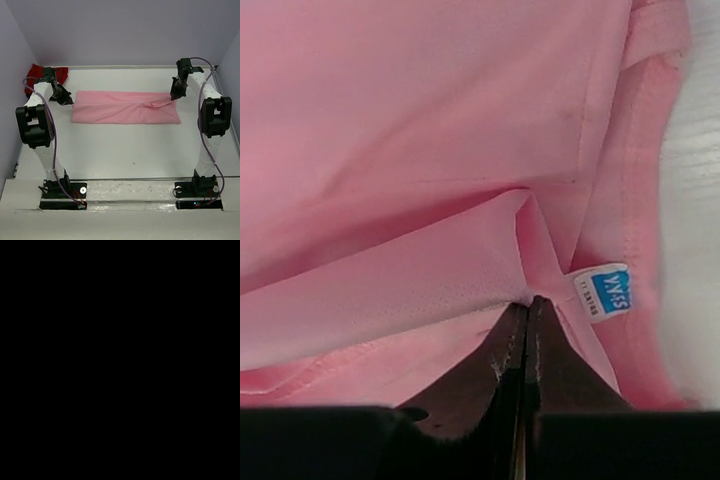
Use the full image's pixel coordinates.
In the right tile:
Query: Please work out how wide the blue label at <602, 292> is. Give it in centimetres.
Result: About 2.0 centimetres
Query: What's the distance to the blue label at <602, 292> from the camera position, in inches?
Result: About 8.1 inches
